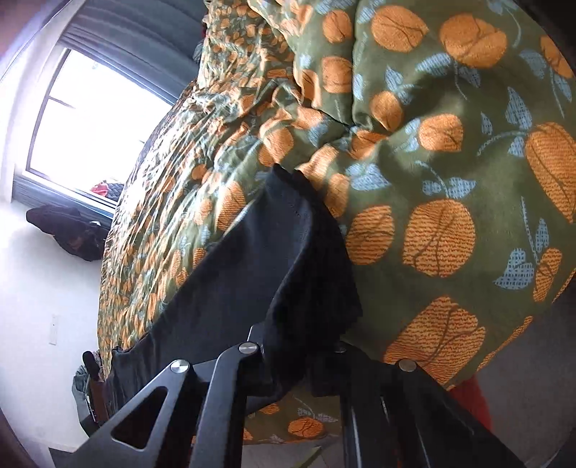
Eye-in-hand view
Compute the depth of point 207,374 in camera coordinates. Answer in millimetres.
64
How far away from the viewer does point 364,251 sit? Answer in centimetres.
10
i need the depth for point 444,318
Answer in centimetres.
8
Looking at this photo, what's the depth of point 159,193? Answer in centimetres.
53
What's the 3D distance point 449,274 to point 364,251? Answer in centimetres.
4
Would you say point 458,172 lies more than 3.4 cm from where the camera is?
yes
